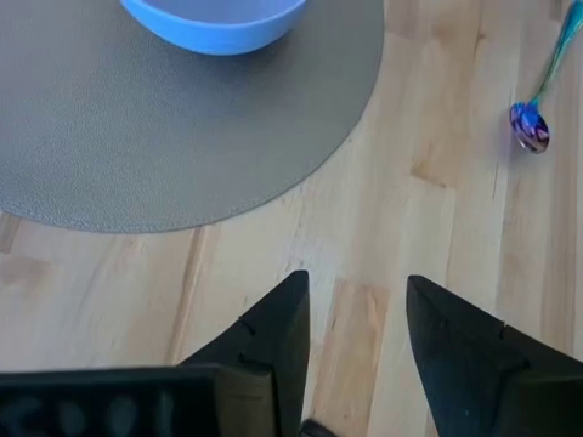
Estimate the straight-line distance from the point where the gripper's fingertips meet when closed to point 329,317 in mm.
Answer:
179

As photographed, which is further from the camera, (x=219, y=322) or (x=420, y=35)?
(x=420, y=35)

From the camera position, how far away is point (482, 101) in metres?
0.334

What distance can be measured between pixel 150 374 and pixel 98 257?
0.253 metres

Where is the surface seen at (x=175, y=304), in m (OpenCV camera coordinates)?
(-0.076, 0.056, 0.266)

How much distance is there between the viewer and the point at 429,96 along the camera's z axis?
1.071ft

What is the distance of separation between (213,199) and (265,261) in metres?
0.057

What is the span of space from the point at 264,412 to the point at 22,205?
10.58 inches

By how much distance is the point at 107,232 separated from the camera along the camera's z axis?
26.8cm

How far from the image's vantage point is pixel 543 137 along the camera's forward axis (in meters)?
0.314

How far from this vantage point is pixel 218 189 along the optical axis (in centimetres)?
28.4

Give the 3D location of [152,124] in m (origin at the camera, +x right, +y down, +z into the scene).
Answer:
(-0.097, -0.066, 0.286)

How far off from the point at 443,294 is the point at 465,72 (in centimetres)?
31.3

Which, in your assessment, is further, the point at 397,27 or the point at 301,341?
the point at 397,27

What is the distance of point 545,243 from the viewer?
31.8cm

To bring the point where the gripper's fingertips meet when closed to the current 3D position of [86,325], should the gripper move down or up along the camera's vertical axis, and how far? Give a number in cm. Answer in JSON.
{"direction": "down", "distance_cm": 4.7}

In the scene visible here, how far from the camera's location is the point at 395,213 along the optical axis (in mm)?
302

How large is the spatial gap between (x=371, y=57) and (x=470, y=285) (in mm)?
204

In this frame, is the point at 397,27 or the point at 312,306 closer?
the point at 312,306

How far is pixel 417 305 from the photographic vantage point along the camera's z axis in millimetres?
93

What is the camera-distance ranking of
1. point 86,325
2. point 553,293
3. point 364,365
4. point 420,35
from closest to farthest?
point 86,325 < point 364,365 < point 553,293 < point 420,35

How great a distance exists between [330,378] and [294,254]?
0.296 ft

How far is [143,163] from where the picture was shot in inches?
11.04

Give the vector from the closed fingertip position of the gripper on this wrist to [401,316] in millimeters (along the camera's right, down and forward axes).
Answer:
(62, 53, 179)

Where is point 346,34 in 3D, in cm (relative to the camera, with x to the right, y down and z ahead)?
(4.6, -15.3, 32.4)

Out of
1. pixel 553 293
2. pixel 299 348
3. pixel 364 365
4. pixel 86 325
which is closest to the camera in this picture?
pixel 299 348

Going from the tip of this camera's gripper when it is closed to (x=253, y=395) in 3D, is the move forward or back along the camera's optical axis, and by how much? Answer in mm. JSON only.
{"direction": "back", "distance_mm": 58}
